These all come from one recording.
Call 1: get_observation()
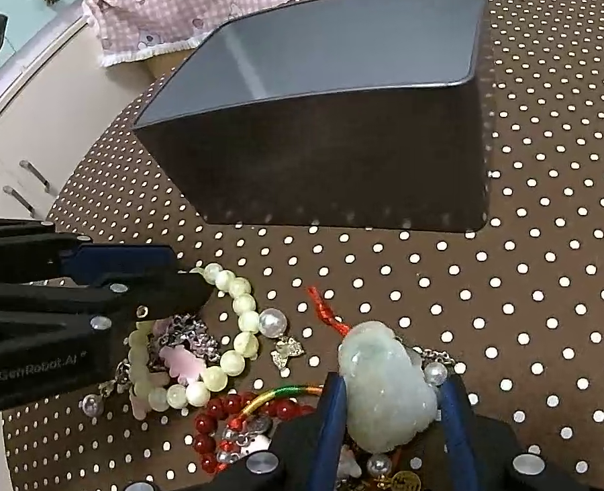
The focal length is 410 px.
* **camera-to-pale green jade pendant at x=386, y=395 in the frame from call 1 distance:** 0.106 metres
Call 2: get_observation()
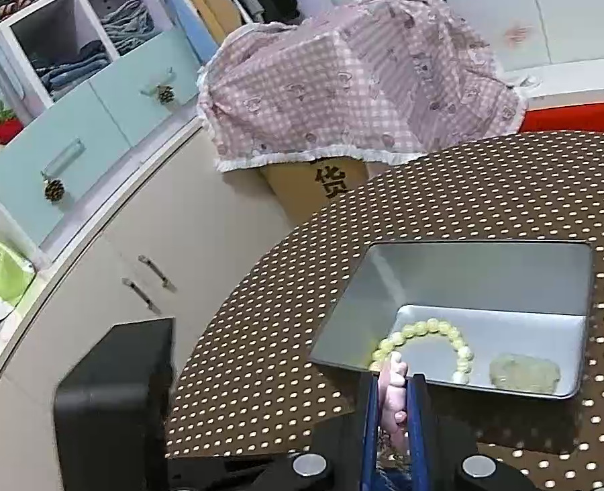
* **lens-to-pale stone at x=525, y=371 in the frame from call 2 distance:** 0.200 metres
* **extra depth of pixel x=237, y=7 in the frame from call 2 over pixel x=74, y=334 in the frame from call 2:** 0.389 metres
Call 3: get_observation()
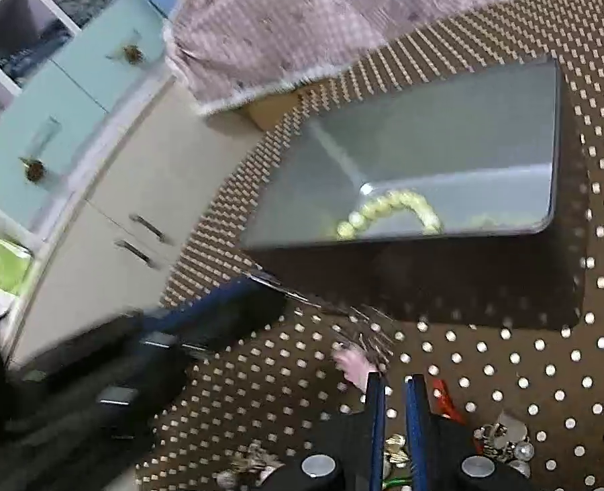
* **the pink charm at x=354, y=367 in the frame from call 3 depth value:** 0.192 metres
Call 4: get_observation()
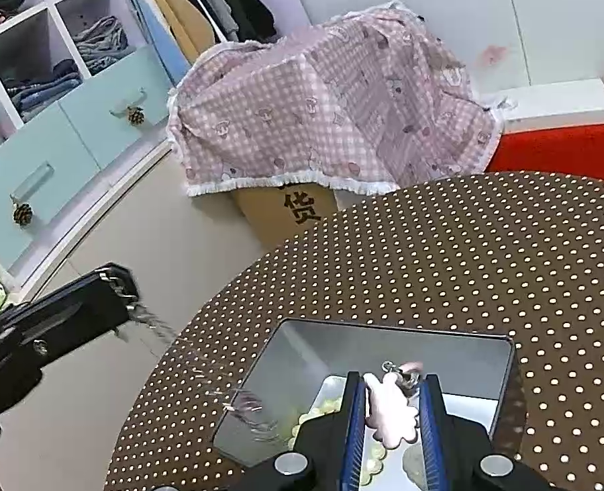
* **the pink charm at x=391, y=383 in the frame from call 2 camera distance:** 0.118 metres
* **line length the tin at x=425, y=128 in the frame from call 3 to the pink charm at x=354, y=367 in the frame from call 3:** 0.125 metres
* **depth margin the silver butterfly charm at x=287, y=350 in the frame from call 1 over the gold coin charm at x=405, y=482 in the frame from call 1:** 0.042 metres
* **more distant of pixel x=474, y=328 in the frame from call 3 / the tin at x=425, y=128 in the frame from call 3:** The tin at x=425, y=128 in the frame from call 3
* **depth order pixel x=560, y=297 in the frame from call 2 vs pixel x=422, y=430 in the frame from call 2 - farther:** Pixel x=560, y=297 in the frame from call 2
